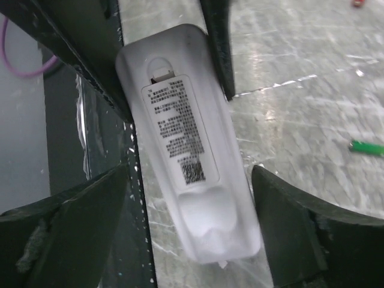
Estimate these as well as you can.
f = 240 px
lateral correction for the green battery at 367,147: Right
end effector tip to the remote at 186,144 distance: 3.6 centimeters
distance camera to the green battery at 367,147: 22.6 centimeters
